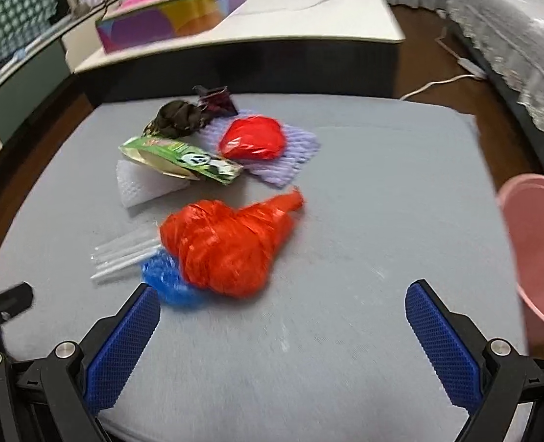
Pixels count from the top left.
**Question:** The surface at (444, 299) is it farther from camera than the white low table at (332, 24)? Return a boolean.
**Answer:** False

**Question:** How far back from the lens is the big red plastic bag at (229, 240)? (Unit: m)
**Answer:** Somewhere near 0.223 metres.

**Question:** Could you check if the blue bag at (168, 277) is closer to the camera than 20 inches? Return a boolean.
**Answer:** True

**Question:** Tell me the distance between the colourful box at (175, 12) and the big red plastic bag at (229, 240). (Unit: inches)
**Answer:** I get 15.2 inches.

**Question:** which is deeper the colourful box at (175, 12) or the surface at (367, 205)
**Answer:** I'd go with the colourful box at (175, 12).

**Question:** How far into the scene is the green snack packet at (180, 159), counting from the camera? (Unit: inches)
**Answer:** Looks like 10.8 inches.

